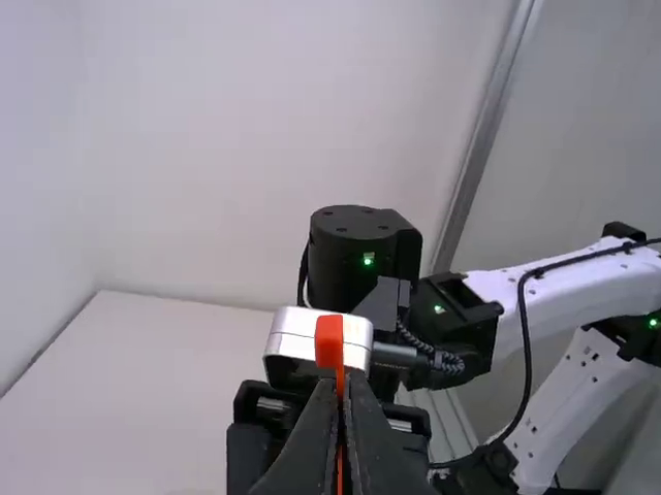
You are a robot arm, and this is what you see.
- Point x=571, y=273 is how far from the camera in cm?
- 34 cm
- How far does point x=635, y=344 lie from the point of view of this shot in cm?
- 39 cm
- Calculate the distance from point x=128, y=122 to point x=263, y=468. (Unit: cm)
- 82 cm
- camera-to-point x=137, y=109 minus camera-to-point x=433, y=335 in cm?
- 51 cm
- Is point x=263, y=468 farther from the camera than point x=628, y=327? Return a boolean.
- False
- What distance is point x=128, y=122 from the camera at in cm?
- 81 cm
